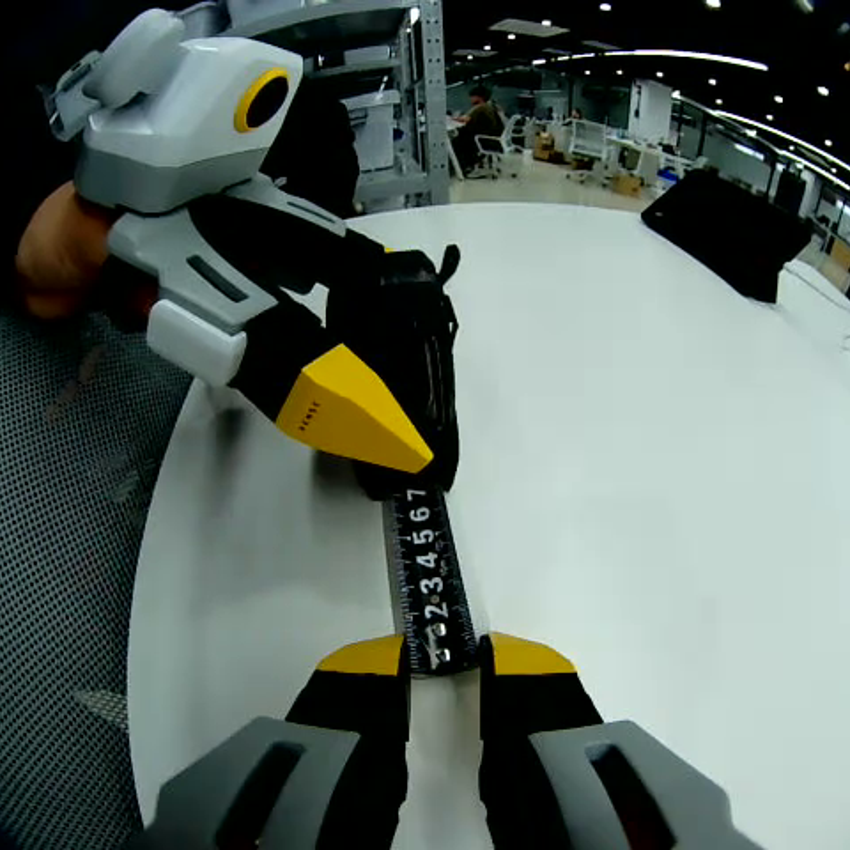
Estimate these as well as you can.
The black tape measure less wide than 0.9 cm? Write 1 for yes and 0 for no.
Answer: 0
